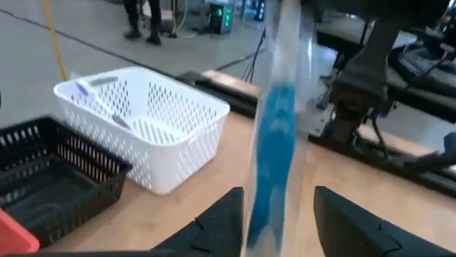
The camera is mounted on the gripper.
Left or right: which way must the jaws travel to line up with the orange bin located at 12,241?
left
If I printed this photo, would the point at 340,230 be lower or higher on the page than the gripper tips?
lower
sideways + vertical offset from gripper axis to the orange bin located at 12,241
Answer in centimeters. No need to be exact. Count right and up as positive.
[-20, -8]
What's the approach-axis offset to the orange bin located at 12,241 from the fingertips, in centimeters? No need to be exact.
7
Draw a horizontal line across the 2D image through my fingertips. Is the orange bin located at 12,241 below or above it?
below
